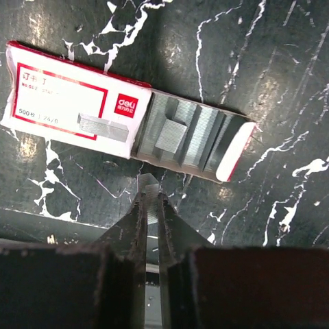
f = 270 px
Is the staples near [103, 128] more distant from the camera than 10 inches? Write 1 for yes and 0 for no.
0
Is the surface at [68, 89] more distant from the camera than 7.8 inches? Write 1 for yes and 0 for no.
0
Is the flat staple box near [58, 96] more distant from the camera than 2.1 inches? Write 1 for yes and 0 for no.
1
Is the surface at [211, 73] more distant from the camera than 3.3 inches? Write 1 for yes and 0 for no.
1
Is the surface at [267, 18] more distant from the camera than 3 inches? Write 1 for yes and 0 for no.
1
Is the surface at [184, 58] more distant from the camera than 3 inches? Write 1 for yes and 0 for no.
1
